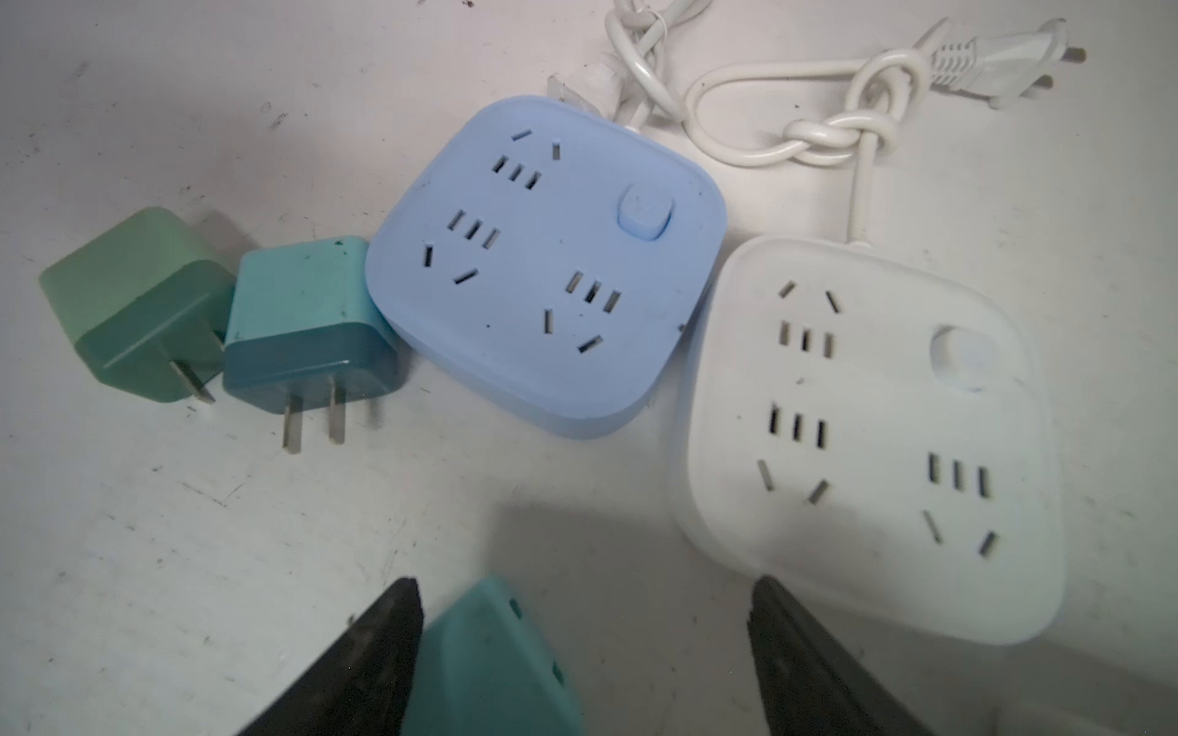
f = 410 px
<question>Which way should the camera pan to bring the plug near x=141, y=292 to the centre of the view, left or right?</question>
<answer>left</answer>
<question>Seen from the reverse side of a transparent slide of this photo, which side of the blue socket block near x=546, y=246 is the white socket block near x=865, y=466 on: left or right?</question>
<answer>left</answer>
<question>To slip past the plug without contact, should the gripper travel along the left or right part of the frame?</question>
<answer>right</answer>
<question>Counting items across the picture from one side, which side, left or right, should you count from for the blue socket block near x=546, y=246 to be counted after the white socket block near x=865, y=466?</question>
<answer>right</answer>
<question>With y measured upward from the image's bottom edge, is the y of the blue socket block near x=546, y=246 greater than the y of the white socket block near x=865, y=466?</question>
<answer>yes</answer>
